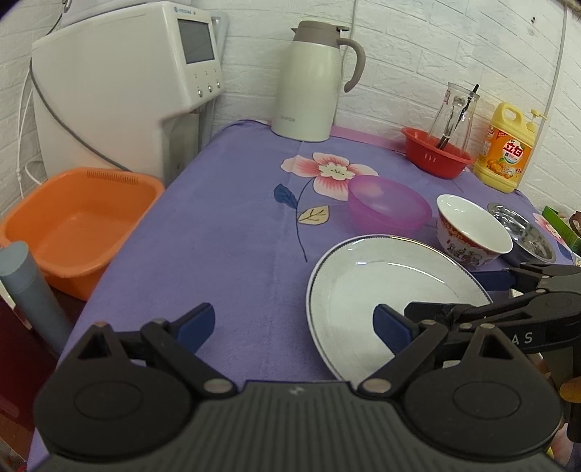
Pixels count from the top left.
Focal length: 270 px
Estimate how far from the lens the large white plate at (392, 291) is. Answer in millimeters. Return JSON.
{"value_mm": 215}
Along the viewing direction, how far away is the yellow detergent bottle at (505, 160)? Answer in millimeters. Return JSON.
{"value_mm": 527}
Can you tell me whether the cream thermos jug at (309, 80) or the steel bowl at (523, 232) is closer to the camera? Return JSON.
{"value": "steel bowl"}
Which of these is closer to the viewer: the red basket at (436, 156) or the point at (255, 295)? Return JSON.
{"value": "point at (255, 295)"}
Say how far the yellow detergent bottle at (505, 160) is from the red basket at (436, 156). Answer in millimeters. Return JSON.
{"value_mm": 261}
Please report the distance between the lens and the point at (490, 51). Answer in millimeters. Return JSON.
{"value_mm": 442}
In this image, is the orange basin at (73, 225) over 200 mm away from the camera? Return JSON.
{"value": true}
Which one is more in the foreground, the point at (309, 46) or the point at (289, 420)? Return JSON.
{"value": "point at (289, 420)"}
